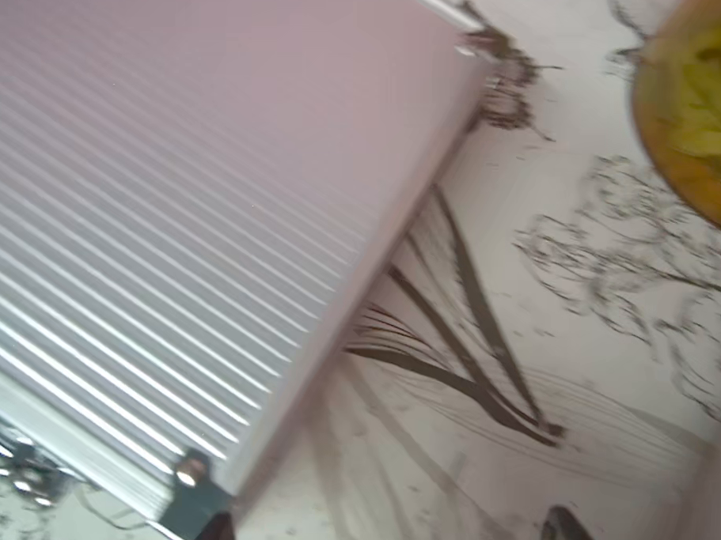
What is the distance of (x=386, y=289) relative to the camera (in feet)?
0.794

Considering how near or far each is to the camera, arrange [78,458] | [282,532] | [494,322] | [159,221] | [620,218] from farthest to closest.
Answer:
[620,218]
[494,322]
[282,532]
[159,221]
[78,458]

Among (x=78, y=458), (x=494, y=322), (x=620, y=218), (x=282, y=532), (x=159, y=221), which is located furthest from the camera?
(x=620, y=218)

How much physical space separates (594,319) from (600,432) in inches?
1.91

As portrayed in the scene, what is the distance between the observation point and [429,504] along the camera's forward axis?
0.215m

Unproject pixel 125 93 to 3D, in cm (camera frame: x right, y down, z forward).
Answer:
(-8.3, -5.9, 19.2)

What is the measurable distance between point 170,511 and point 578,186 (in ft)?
0.756

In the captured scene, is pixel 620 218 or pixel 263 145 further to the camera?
pixel 620 218

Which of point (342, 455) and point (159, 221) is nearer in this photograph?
point (159, 221)

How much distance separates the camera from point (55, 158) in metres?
0.180

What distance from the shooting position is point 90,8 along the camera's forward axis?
0.202 meters

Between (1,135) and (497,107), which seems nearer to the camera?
(1,135)

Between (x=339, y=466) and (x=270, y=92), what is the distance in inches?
5.44

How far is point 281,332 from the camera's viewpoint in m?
0.169

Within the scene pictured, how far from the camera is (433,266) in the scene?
0.815 ft

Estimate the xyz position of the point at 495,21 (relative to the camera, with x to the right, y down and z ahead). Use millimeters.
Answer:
(81, -138, 305)

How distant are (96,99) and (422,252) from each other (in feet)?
0.473

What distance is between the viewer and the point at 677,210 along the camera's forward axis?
10.87 inches

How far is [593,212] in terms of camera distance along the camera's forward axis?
269 millimetres

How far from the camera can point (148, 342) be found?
0.163 m

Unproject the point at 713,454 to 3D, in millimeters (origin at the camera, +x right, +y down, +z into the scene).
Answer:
(159, 77, 234)

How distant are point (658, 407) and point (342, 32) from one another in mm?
209

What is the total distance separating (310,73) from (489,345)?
0.437 ft
